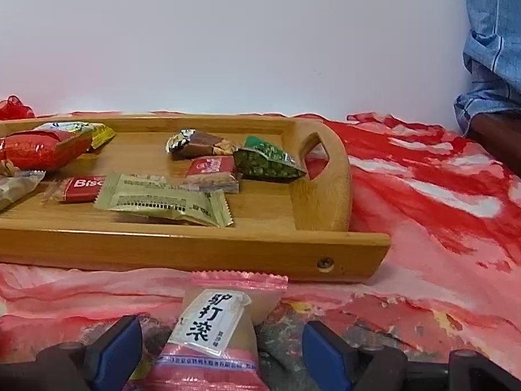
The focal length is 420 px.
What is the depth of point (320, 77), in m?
0.63
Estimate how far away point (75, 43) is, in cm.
63.9
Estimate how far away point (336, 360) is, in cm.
9.8
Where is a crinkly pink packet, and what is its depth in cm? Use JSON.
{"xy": [207, 361], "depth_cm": 14.5}
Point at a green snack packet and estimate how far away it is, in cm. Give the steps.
Pixel: (261, 160)
Endpoints: (263, 179), (277, 146)
Size in the image = √((277 − 263)² + (179 − 146)²) = 36 px
Real size ≈ 2.6 cm
Distance from the camera = focal length × real size ÷ size in the image = 420 × 2.6 ÷ 36 = 30.3 cm
